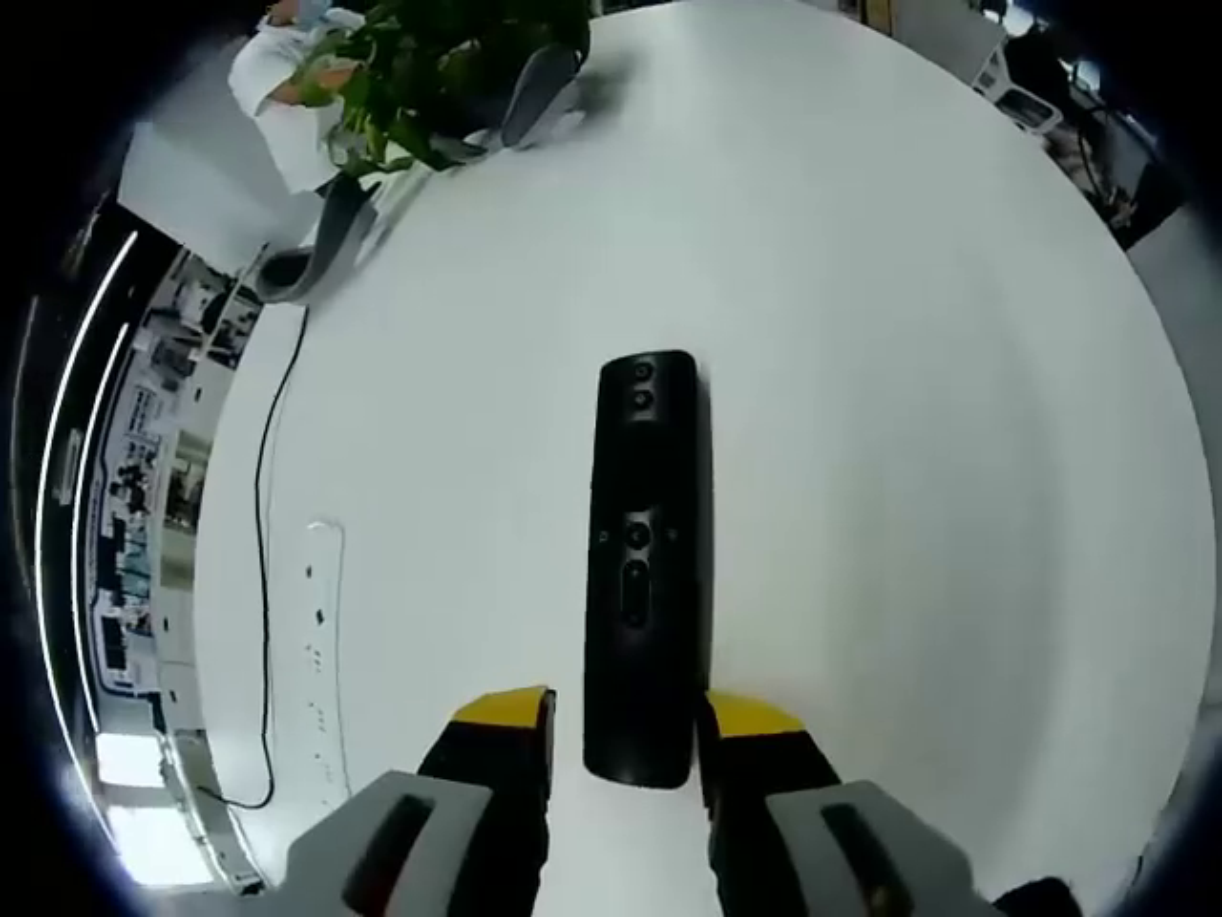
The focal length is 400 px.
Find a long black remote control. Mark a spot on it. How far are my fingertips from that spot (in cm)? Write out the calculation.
Where the fingertips would meet: at (623, 647), depth: about 12.4 cm
Long black remote control: at (642, 587), depth: about 12.3 cm
Ahead = object depth - fingertip depth = 12.3 - 12.4 = -0.1 cm
Right of the fingertips: about 0.6 cm
Down from the fingertips: about -2.1 cm
Total distance = sqrt(ahead^2 + right^2 + down^2) = sqrt((-0.1)^2 + 0.6^2 + (-2.1)^2) = 2.2 cm
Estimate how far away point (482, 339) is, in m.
0.192
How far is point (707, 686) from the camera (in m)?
0.123
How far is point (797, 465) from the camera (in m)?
0.131
